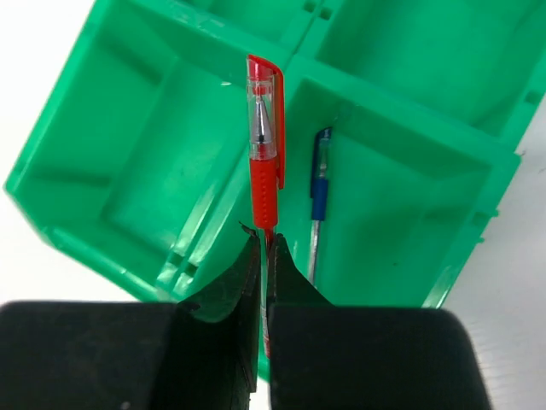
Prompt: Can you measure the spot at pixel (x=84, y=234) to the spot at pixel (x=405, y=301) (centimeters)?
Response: 21.4

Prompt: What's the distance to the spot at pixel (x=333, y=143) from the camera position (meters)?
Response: 0.240

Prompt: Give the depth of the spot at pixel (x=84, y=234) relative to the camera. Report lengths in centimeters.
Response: 23.4

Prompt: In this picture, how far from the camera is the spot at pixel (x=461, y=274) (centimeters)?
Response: 22.9

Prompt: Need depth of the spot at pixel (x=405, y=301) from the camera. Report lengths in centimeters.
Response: 17.9

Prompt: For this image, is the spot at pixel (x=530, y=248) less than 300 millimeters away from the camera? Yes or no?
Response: Yes.

